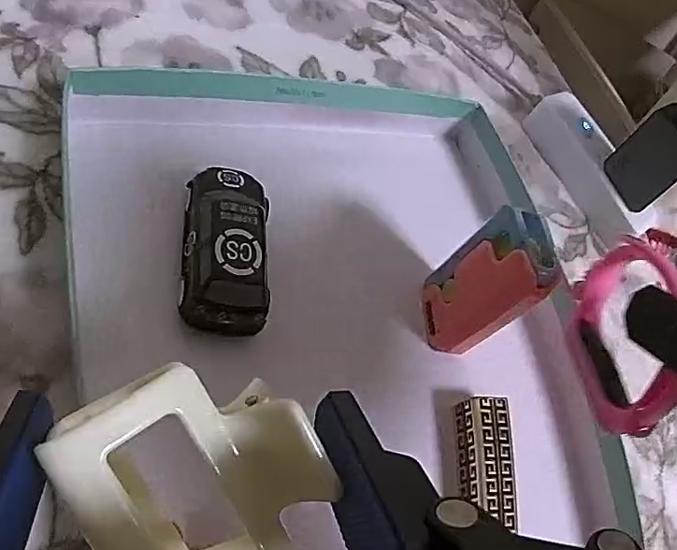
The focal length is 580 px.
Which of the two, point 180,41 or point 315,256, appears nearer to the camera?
point 315,256

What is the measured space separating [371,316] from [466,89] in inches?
8.28

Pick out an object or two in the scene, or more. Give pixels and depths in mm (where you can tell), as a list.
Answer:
- cream hair clip [192, 484]
- black toy car [226, 251]: 202 mm
- gold patterned bar [486, 461]: 224 mm
- shallow box [79, 269]

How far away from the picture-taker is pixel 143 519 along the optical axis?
0.320 feet

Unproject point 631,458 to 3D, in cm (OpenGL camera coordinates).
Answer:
(17.6, -10.2, -29.1)

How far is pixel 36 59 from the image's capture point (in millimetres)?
244

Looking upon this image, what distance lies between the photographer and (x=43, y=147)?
0.736ft

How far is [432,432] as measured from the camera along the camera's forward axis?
0.780 feet

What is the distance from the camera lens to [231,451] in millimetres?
110

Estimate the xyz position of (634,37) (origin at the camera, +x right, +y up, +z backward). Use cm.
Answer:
(42.6, 30.4, -66.6)

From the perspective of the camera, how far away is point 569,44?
21.44 inches

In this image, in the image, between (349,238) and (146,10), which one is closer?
(349,238)

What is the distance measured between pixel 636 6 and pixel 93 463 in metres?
0.778

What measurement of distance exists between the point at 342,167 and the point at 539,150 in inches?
7.15

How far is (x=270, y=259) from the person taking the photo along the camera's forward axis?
24.4 cm

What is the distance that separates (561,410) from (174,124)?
0.786 ft

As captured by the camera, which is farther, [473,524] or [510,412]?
[510,412]

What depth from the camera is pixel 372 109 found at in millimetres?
301
